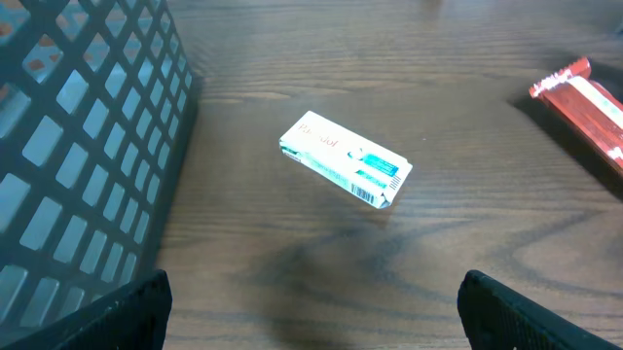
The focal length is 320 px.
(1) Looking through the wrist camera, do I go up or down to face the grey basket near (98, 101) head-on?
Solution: up
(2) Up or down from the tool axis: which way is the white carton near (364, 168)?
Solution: down
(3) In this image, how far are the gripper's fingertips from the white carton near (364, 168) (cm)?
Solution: 21.5 cm
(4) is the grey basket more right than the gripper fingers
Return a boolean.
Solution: false
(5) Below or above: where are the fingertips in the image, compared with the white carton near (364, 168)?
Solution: below
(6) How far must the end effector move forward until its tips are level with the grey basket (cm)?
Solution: 13.3 cm
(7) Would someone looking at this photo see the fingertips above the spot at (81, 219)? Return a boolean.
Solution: false
